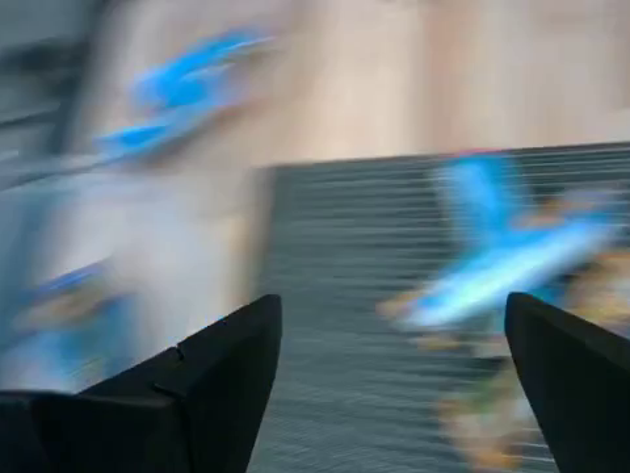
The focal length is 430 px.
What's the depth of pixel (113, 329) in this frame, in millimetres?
Approximately 303 mm.
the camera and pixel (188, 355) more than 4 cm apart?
yes
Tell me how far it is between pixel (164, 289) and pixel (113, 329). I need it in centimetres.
~4.6 cm
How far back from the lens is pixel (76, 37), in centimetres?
About 47.2 cm from the camera.
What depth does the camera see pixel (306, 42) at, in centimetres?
Looks like 35.6 cm.
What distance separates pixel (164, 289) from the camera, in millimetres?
Estimated at 335 mm.
